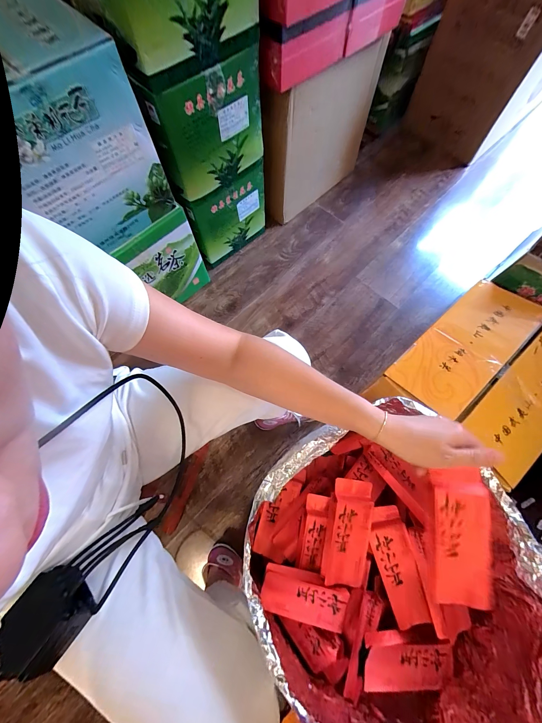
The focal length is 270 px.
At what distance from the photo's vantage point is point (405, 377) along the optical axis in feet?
1.84

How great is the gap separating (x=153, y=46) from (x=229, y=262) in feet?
1.91

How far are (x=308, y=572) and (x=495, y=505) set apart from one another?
0.27m

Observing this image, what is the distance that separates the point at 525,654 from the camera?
1.043 feet

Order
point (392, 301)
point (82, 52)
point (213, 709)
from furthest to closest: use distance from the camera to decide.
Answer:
point (392, 301) → point (82, 52) → point (213, 709)

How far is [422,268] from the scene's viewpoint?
1.04 metres

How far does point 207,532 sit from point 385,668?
543mm

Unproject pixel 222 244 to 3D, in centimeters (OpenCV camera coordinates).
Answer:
(-17.7, -42.8, 98.4)

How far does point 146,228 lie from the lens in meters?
0.71

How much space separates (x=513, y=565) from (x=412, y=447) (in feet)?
0.76

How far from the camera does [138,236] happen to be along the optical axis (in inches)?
28.04

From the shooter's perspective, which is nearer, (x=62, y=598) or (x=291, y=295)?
(x=62, y=598)

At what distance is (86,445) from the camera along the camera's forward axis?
26.7 centimetres

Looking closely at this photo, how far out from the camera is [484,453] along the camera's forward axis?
0.947ft

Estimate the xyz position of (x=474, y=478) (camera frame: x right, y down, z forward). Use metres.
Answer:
(0.233, 0.133, 0.308)

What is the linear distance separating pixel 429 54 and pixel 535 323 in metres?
1.30

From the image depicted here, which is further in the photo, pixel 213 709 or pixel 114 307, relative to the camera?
pixel 213 709

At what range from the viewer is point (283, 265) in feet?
3.35

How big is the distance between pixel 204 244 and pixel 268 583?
95.0 centimetres

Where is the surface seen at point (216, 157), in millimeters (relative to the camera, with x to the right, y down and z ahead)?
(-146, -551, 728)

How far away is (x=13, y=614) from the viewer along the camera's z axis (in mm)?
327

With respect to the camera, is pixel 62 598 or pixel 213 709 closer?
pixel 213 709

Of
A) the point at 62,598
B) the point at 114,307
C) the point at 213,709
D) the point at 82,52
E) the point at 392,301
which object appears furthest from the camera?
the point at 392,301
